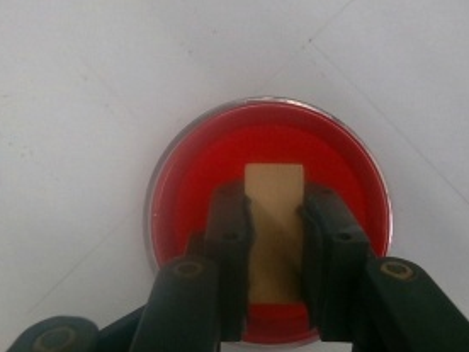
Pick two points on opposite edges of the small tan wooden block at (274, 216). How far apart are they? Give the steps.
Actual span ≈ 3.5 cm
Endpoints: (274, 164), (274, 303)
Span in the image = 303 - 164 = 139 px
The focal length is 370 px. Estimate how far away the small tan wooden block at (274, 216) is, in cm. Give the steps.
Depth = focal length × actual span / span in the image = 370 × 3.5 / 139 = 9.3 cm
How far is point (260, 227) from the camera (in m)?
0.094
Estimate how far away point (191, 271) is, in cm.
7.2
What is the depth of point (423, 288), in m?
0.067
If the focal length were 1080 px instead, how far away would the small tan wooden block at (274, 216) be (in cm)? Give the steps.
Depth = focal length × actual span / span in the image = 1080 × 3.5 / 139 = 27.2 cm
